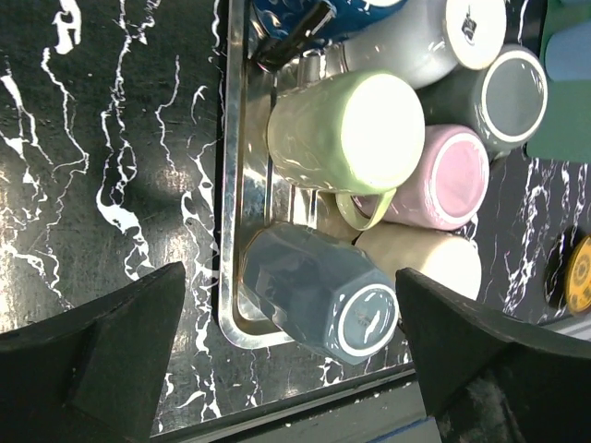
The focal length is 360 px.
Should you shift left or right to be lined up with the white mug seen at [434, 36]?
right
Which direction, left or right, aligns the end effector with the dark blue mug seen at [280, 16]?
left
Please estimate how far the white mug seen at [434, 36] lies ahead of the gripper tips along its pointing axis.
18.4 cm
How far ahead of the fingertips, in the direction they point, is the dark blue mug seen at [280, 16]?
19.4 cm
